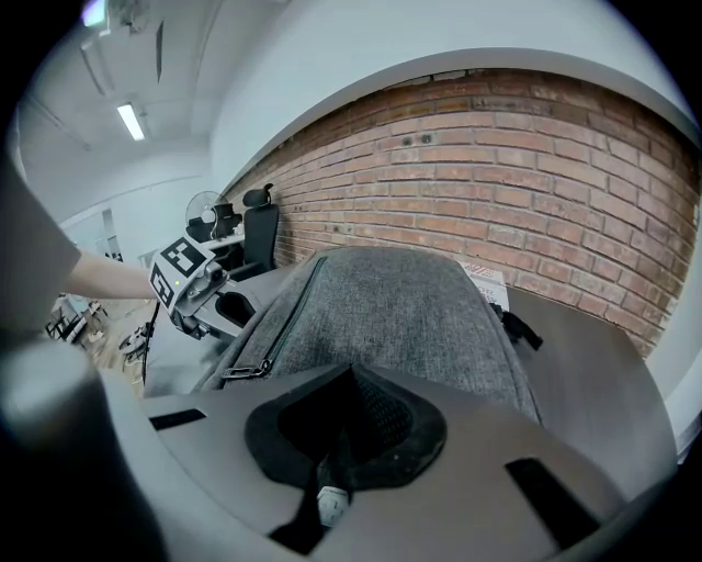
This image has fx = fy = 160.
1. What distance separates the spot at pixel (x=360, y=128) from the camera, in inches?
21.7 inches
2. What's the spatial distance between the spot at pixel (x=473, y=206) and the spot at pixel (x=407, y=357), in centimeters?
53.2 centimeters
